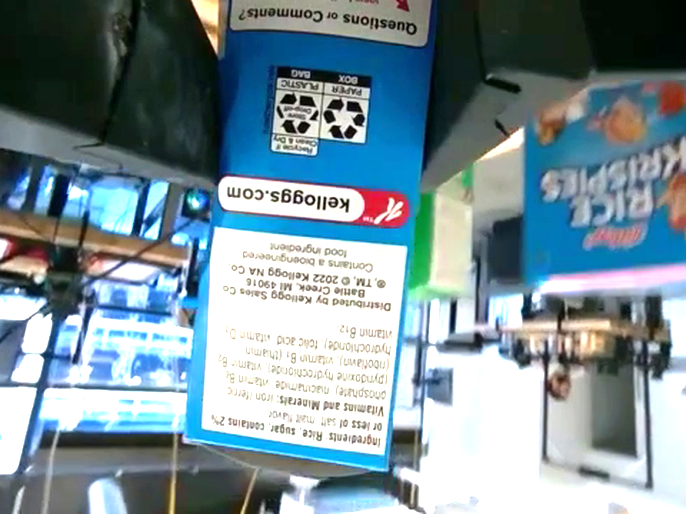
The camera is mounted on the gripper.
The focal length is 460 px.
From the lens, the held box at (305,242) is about 4 inches away.
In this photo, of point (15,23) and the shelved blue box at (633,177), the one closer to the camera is point (15,23).
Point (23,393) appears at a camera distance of 142 inches.
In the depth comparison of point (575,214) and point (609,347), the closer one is point (575,214).
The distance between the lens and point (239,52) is 4 inches.
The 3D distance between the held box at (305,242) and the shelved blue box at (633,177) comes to 6 inches.
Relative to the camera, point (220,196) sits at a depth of 4 inches.
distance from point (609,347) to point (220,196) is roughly 118 inches
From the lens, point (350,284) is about 4 inches away.
